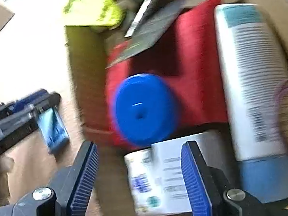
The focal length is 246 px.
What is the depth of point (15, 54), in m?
0.44
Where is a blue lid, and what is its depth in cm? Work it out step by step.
Position in the image: (145, 109)
Endpoints: (130, 76), (157, 141)
Size in pixels = sqrt((157 - 130)^2 + (141 - 76)^2) = 70 px
Physical size ≈ 4.8 cm
Depth = focal length * physical size / size in pixels = 246 * 4.8 / 70 = 16.9 cm
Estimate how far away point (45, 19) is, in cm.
40.7
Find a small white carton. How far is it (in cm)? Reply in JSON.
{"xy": [165, 178], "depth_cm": 14.4}
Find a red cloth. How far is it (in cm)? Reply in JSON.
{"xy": [189, 55], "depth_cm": 17.1}
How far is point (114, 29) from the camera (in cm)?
28.3
